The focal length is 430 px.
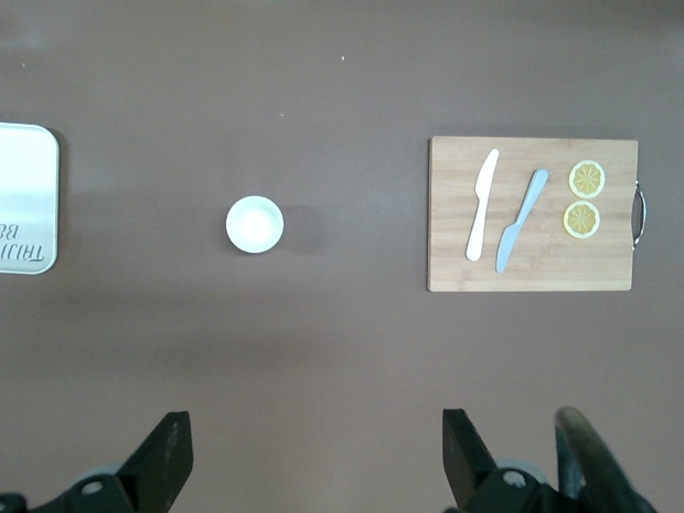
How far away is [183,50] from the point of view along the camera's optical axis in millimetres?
641

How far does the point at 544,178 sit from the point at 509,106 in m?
0.12

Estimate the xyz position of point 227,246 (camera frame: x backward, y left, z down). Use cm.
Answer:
(-65.8, 17.6, -1.5)

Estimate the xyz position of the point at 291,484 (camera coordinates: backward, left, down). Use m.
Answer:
(-0.680, 0.081, 0.368)

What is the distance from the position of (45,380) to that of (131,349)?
0.14m

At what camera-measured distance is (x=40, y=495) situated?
0.66 meters

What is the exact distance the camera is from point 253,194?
656 millimetres

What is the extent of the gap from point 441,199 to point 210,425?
1.661 feet

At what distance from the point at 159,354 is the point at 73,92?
1.367 ft

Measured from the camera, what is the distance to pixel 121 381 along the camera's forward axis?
661mm

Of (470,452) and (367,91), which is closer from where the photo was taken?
(470,452)

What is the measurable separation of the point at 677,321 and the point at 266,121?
0.74m

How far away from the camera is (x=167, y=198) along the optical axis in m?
0.65

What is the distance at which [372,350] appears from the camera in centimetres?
67.5

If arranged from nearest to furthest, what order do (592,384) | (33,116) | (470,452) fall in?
(470,452) < (33,116) < (592,384)

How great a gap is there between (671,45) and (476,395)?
0.64 meters

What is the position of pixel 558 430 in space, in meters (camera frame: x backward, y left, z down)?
(-0.137, -0.070, 0.057)

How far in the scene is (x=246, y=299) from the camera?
2.175ft

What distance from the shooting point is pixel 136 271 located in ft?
2.15

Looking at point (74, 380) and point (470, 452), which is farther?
point (74, 380)

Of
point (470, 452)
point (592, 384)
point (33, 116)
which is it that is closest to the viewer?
point (470, 452)

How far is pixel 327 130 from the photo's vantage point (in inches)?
25.80

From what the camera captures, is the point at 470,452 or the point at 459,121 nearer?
the point at 470,452
